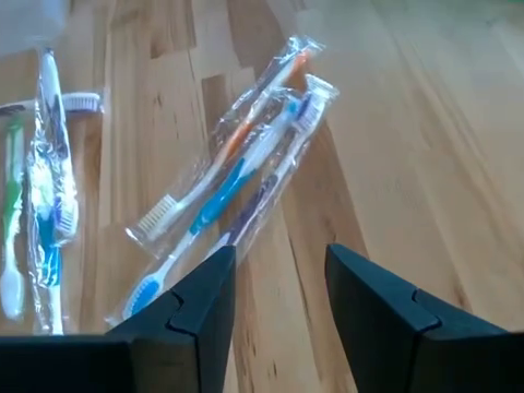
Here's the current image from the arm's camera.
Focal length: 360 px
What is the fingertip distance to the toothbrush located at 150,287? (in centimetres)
13.8 cm
